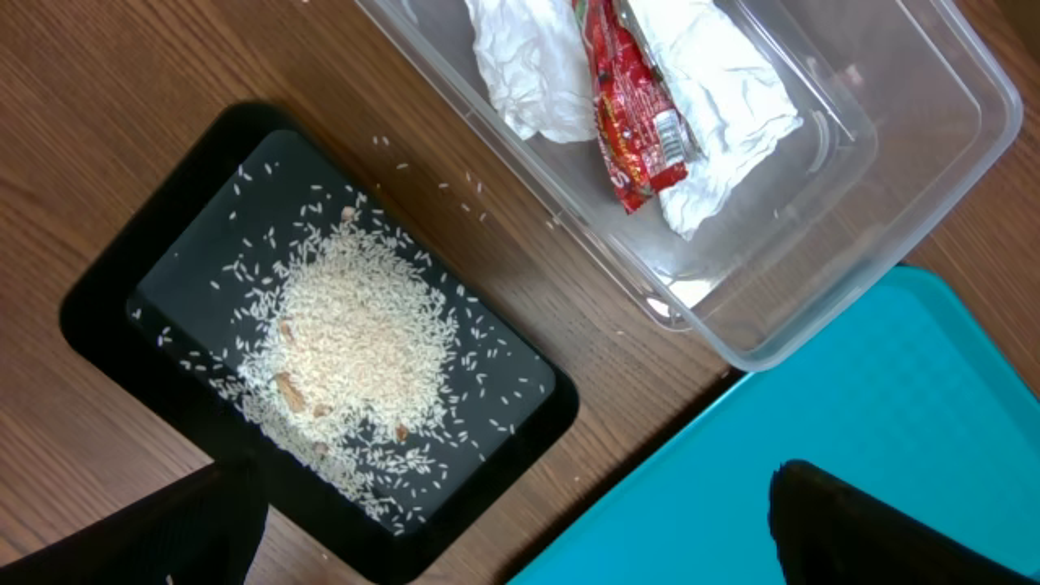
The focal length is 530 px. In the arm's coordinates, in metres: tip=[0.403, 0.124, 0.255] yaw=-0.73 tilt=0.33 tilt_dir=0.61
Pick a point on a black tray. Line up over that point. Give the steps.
Black tray: at (142, 294)
Going straight down, the gripper lands at: (489, 289)
Gap right in the image ≈ -0.226 m
Gap up in the image ≈ -0.004 m
Image right, in the arm's axes = (cos(yaw), sin(yaw)) = (cos(-0.73), sin(-0.73)) = (0.745, -0.667)
Image up, in the arm's axes = (-sin(yaw), cos(yaw)) = (0.667, 0.745)
Move = gap right × image right + gap up × image up = -0.226 × (0.745, -0.667) + (-0.004) × (0.667, 0.745) = (-0.171, 0.148) m
New position = tip + move = (0.403, 0.124) + (-0.171, 0.148) = (0.232, 0.272) m
Length of the move = √((-0.171)² + 0.148²) = 0.226 m
Lined up before moving (within 0.02 m)? 0.226 ≥ 0.02, so no
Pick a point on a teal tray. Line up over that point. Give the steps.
Teal tray: at (901, 405)
Going straight down, the gripper lands at: (489, 289)
Gap right in the image ≈ 0.301 m
Gap up in the image ≈ -0.083 m
Image right, in the arm's axes = (cos(yaw), sin(yaw)) = (cos(-0.73), sin(-0.73)) = (0.745, -0.667)
Image up, in the arm's axes = (-sin(yaw), cos(yaw)) = (0.667, 0.745)
Move = gap right × image right + gap up × image up = 0.301 × (0.745, -0.667) + (-0.083) × (0.667, 0.745) = (0.169, -0.263) m
New position = tip + move = (0.403, 0.124) + (0.169, -0.263) = (0.572, -0.139) m
Length of the move = √(0.169² + (-0.263)²) = 0.313 m
Lined up before moving (within 0.02 m)? 0.313 ≥ 0.02, so no
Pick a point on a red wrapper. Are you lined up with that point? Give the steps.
Red wrapper: at (644, 138)
Going straight down, the gripper lands at: (489, 289)
Gap right in the image ≈ 0.092 m
Gap up in the image ≈ 0.097 m
Image right, in the arm's axes = (cos(yaw), sin(yaw)) = (cos(-0.73), sin(-0.73)) = (0.745, -0.667)
Image up, in the arm's axes = (-sin(yaw), cos(yaw)) = (0.667, 0.745)
Move = gap right × image right + gap up × image up = 0.092 × (0.745, -0.667) + 0.097 × (0.667, 0.745) = (0.133, 0.011) m
New position = tip + move = (0.403, 0.124) + (0.133, 0.011) = (0.536, 0.135) m
Length of the move = √(0.133² + 0.011²) = 0.133 m
Lined up (within 0.02 m)? 0.133 ≥ 0.02, so no
